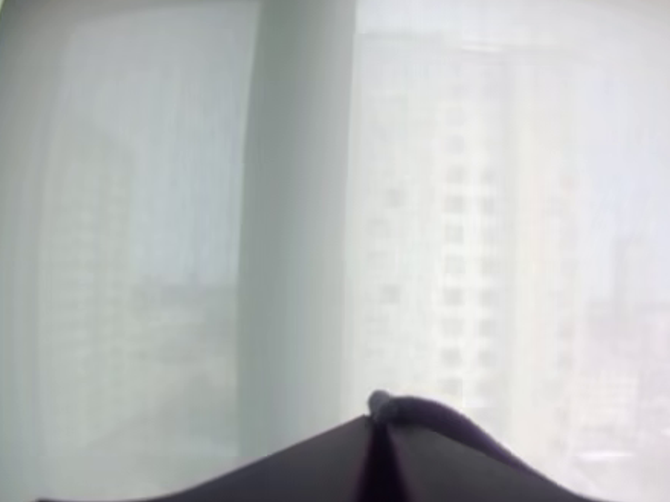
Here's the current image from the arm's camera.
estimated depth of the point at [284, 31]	63.6 cm
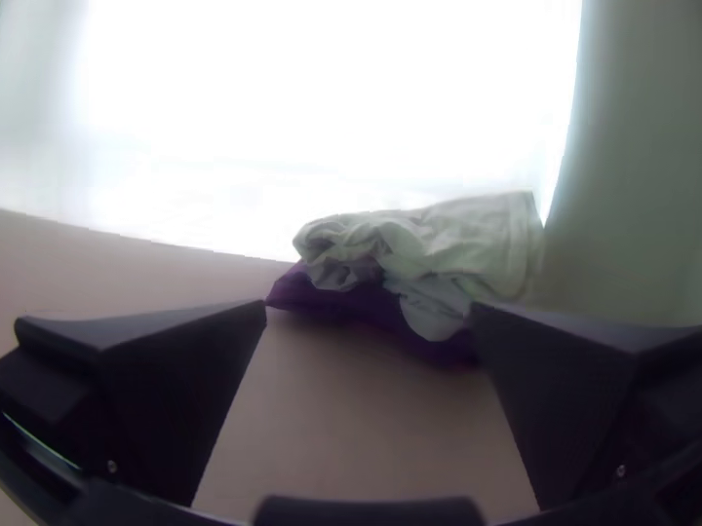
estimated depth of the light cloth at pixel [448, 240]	32.2 cm
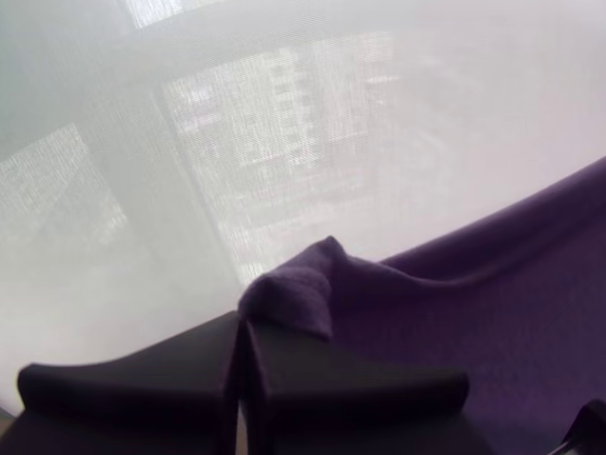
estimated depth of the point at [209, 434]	3.7 cm
